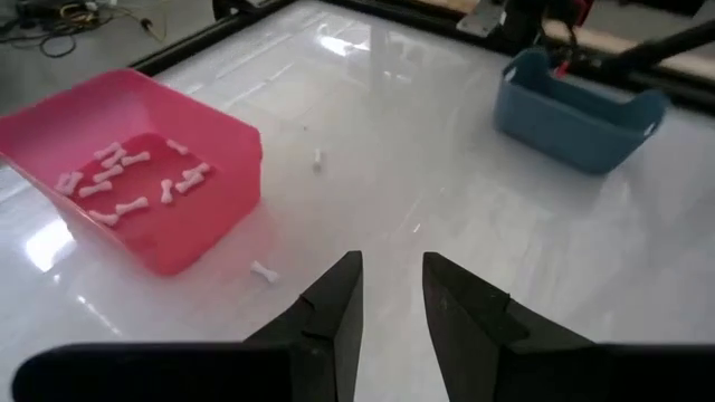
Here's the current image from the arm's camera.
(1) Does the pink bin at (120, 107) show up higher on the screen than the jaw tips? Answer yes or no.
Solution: Yes.
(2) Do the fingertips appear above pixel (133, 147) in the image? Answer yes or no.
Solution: No.
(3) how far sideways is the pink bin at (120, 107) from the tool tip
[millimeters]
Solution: For the pink bin at (120, 107): 244 millimeters left.
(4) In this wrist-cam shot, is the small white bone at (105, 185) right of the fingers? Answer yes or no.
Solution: no
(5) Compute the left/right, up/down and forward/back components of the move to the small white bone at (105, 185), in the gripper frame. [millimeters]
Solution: It's 237 millimeters left, 38 millimeters down and 206 millimeters forward in the gripper's frame.
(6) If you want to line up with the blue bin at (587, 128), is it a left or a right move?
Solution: Right, that's it.
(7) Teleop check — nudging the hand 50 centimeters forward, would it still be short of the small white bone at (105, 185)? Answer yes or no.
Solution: no
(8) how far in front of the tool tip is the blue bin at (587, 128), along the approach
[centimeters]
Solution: Approx. 24.6 centimeters.
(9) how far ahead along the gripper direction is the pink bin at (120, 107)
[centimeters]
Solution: Something like 26.0 centimeters.
